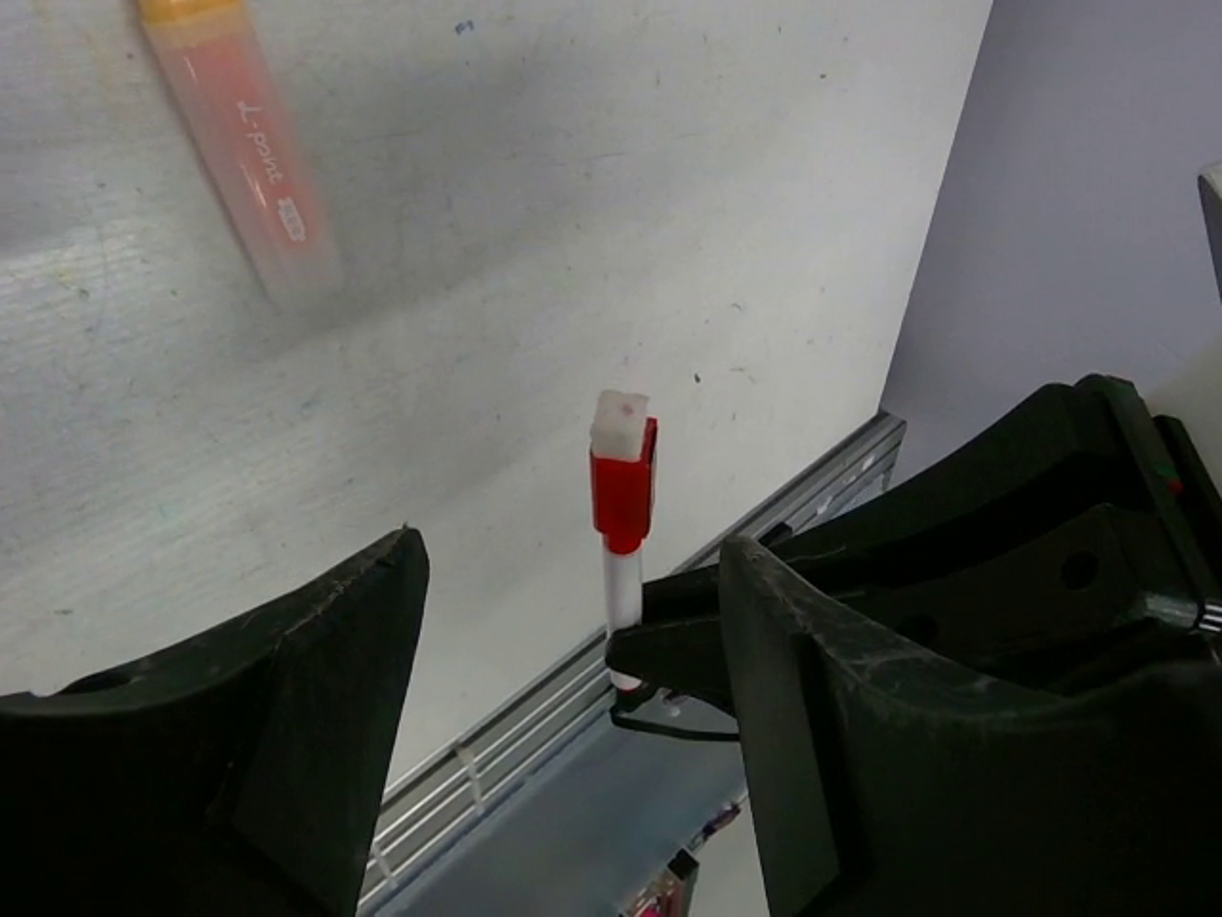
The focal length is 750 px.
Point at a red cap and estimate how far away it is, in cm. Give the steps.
Pixel: (621, 486)
Edges: (592, 483), (651, 488)
Apparent size = sqrt((651 - 592)**2 + (488 - 483)**2) = 59 px
Physical size ~ 1.2 cm
Distance = focal length * physical size / apparent size = 750 * 1.2 / 59 = 15.3 cm
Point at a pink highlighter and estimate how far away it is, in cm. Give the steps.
Pixel: (205, 42)
Edges: (204, 159), (289, 125)
Apparent size = sqrt((289 - 204)**2 + (159 - 125)**2) = 92 px
Physical size ~ 2.3 cm
Distance = focal length * physical size / apparent size = 750 * 2.3 / 92 = 18.7 cm
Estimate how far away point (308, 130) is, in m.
0.212
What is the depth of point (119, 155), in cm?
18.3
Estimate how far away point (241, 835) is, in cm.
7.5
